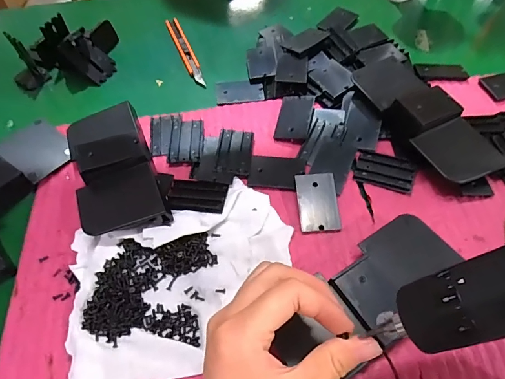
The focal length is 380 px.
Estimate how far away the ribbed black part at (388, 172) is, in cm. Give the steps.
Edges: (354, 162), (414, 179)
Physical span across the view ≈ 6.1 cm
Apparent span = √((414 - 354)² + (179 - 162)²) = 62 px
Depth = focal length × physical span / apparent span = 380 × 6.1 / 62 = 37.4 cm
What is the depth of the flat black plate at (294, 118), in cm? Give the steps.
Edges: (294, 96), (294, 141)
Physical span across the view ≈ 4.8 cm
Apparent span = 141 - 96 = 45 px
Depth = focal length × physical span / apparent span = 380 × 4.8 / 45 = 40.5 cm
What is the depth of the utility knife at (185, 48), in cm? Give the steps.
Edges: (171, 21), (204, 87)
Physical span across the view ≈ 9.6 cm
Apparent span = √((204 - 171)² + (87 - 21)²) = 74 px
Depth = focal length × physical span / apparent span = 380 × 9.6 / 74 = 49.3 cm
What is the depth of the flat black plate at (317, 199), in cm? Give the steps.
Edges: (313, 173), (321, 231)
Physical span across the view ≈ 5.3 cm
Apparent span = √((321 - 313)² + (231 - 173)²) = 59 px
Depth = focal length × physical span / apparent span = 380 × 5.3 / 59 = 34.1 cm
